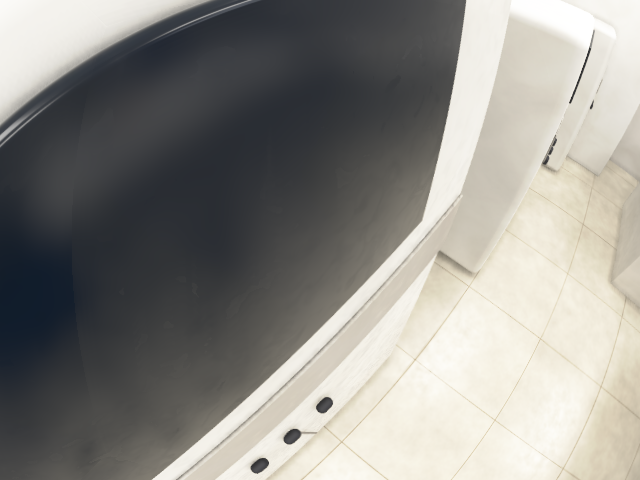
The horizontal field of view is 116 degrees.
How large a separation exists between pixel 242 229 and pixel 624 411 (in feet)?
8.305

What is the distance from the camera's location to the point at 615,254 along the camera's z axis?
1.808 m

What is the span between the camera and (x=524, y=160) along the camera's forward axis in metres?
1.119

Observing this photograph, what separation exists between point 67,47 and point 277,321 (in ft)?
0.744

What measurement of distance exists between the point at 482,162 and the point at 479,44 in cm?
118.7

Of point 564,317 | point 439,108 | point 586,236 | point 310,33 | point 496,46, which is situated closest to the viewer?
point 310,33

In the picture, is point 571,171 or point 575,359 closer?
point 575,359

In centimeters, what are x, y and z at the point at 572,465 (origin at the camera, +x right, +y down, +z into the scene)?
(146.6, 130.9, 107.5)

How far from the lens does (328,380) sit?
65.5 centimetres

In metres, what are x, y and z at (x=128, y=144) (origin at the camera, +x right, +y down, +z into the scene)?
(-0.062, -0.031, 0.086)

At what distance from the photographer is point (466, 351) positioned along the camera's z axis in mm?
1605

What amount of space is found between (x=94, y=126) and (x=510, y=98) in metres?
1.329

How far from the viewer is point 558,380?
1398mm

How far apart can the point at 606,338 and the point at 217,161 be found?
2523mm

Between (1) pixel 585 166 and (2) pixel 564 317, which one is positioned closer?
(2) pixel 564 317

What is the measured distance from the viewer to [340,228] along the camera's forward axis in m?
0.237

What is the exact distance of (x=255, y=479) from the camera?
968 mm

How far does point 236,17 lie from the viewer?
0.086m

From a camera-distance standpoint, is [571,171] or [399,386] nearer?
[399,386]

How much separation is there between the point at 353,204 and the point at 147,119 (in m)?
0.166

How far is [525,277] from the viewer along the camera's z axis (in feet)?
5.970

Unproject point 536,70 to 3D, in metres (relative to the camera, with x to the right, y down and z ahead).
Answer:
(0.776, -0.607, 0.832)

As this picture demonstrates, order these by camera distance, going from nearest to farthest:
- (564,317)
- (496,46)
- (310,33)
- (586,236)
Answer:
(310,33) → (496,46) → (564,317) → (586,236)
